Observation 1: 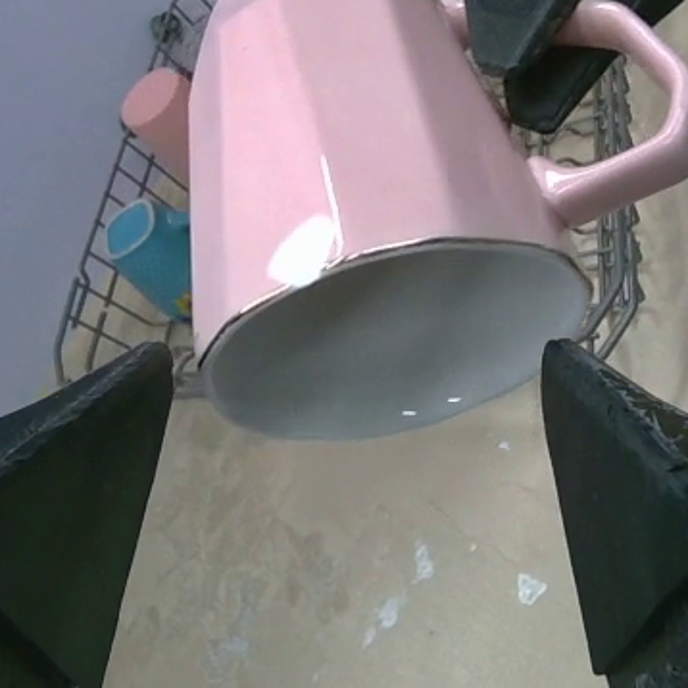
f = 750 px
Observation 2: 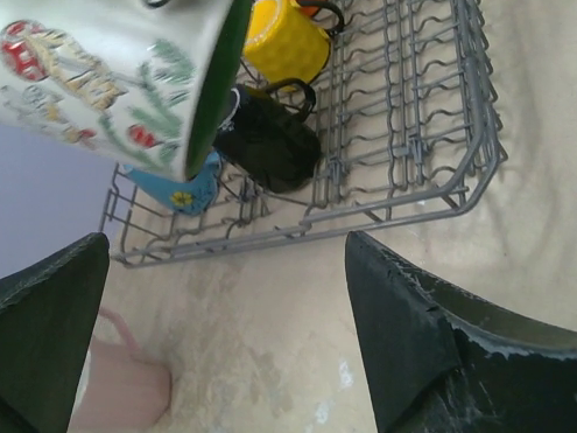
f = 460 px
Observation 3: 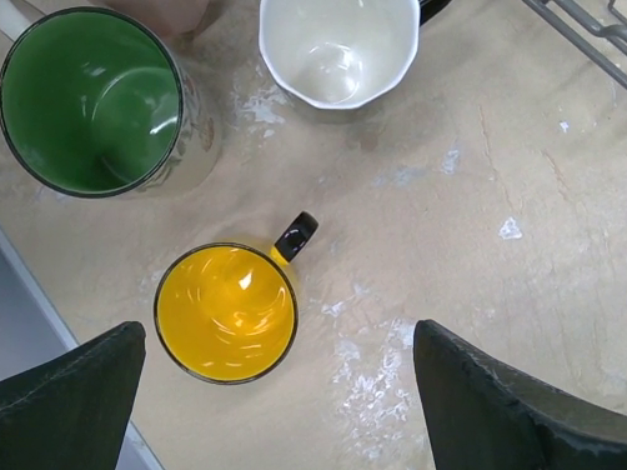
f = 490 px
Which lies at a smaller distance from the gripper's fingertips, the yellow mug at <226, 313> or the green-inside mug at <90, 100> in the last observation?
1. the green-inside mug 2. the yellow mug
2.
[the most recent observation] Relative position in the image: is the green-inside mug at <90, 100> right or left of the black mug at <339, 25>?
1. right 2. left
2.
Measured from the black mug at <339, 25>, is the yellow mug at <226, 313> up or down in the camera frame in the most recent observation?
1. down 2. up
1.
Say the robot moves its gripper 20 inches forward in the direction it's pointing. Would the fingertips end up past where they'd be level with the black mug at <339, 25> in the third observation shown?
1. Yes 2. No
1.
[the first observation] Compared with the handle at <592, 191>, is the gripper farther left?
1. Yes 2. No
1.
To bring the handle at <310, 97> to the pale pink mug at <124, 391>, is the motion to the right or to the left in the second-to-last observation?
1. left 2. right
1.
